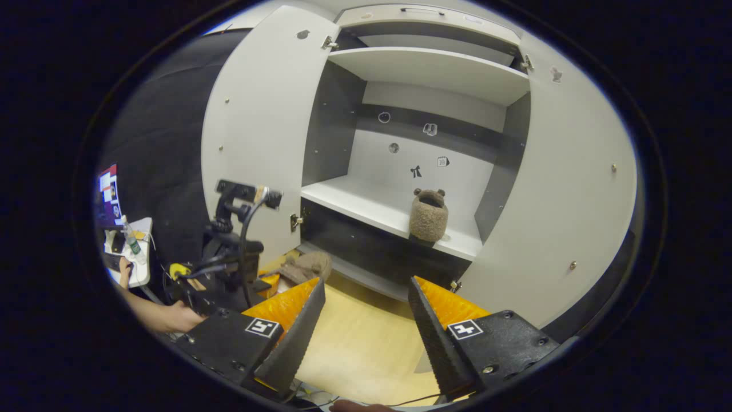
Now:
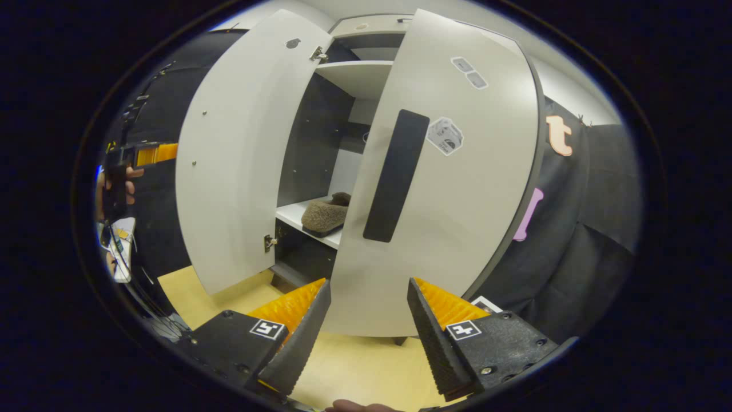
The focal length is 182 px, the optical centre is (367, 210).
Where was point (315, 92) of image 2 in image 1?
[329, 78]
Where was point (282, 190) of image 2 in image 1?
[306, 170]
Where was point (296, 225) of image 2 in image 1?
[323, 202]
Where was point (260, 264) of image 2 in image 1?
[286, 244]
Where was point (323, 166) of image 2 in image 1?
[342, 147]
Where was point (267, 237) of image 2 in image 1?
[293, 216]
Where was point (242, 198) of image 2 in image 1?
[269, 180]
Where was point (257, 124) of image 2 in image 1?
[279, 109]
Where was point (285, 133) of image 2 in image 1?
[306, 116]
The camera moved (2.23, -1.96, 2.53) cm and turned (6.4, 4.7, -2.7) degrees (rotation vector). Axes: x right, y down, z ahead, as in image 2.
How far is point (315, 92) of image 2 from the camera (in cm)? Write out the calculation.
Match in image 1: (329, 78)
Lens distortion: too large to triangulate
Depth by eye ~ 37.8 cm
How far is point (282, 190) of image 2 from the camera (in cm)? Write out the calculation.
Match in image 1: (306, 170)
Lens distortion: too large to triangulate
Depth by eye ~ 44.3 cm
